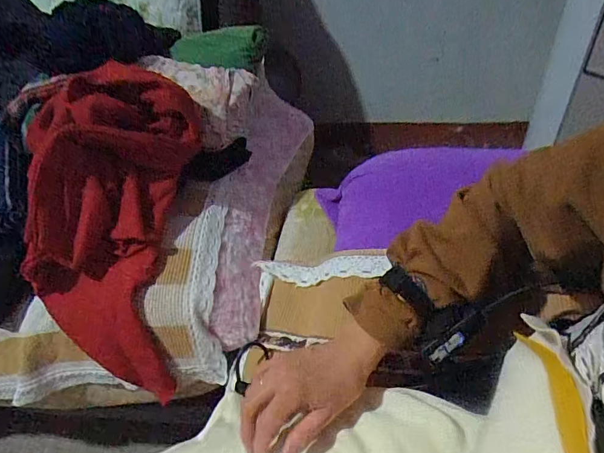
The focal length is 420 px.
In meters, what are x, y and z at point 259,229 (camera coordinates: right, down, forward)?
(-0.066, 0.005, 0.655)

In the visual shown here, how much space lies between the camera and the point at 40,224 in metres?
0.50

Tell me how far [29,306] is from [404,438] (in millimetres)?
523

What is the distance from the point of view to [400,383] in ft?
1.52

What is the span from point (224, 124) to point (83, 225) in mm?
230

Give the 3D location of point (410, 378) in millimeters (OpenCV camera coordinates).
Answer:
(121, 170, 464)

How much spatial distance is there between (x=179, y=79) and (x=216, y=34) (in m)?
0.13

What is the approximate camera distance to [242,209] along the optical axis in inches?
25.28

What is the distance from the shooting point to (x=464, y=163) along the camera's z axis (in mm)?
629

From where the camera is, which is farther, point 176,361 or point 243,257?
point 243,257

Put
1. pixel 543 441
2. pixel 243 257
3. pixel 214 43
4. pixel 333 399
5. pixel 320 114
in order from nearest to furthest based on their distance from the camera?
pixel 543 441
pixel 333 399
pixel 243 257
pixel 214 43
pixel 320 114

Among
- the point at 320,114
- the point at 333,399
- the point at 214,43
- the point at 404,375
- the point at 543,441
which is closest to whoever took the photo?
the point at 543,441

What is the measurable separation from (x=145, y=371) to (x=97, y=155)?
0.920ft

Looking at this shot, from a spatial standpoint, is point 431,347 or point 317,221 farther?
point 317,221

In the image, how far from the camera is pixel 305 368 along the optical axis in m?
0.39

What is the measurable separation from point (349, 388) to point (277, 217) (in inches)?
14.43

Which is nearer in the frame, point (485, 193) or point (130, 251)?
point (485, 193)

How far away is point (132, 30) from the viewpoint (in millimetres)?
631

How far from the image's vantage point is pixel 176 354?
1.779ft

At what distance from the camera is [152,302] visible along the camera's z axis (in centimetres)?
52.5

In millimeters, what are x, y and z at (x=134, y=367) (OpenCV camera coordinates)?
(-216, 182, 540)

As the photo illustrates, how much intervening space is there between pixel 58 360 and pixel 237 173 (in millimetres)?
364

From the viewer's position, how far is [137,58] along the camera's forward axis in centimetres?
64.3
